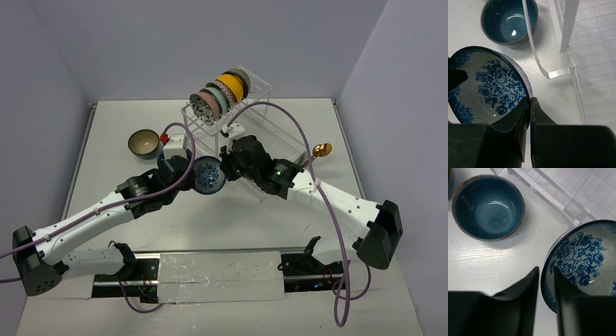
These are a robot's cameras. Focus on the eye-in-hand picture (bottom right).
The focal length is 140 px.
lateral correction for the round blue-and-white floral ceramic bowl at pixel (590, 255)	right
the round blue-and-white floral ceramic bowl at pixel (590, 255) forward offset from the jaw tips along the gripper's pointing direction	3 centimetres
